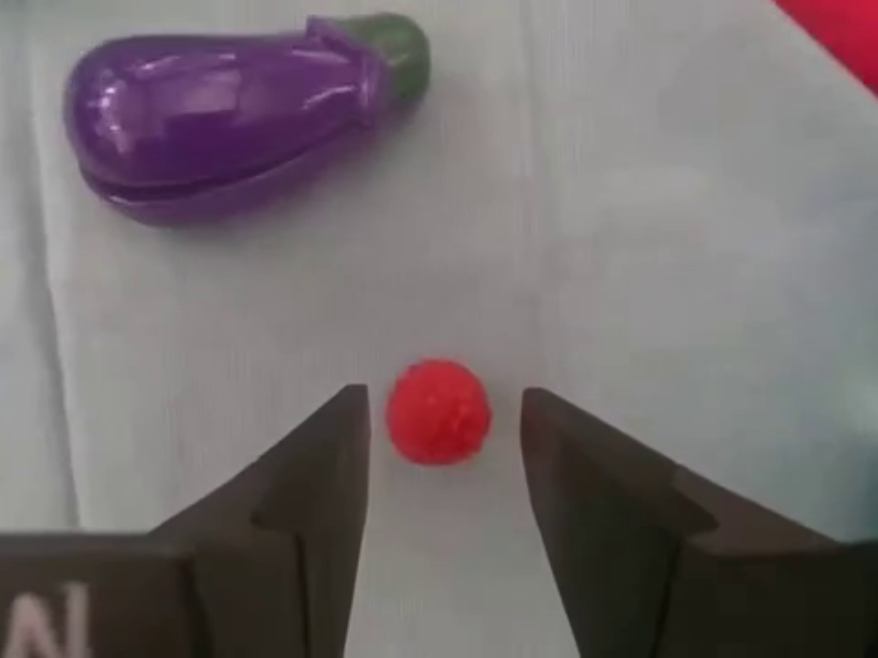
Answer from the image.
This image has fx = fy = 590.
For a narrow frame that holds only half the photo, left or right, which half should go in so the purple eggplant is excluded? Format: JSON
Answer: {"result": "right"}
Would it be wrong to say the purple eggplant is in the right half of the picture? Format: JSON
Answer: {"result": "yes"}
